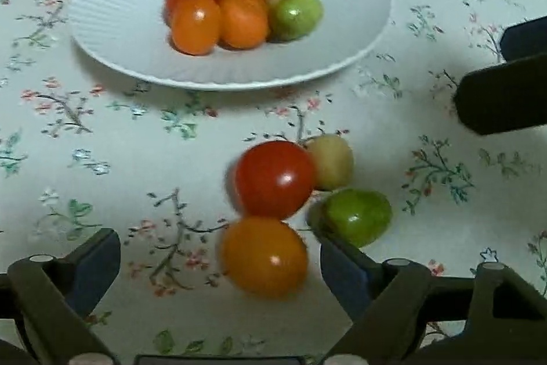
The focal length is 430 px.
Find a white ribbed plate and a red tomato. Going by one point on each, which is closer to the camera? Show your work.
White ribbed plate: pixel (117, 2), depth ≈ 28.3 cm
Red tomato: pixel (275, 175), depth ≈ 18.4 cm
Compare the depths: 18.4 < 28.3
Closer to the camera: red tomato
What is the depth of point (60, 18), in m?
0.317
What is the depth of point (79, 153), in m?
0.227
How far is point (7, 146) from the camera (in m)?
0.233
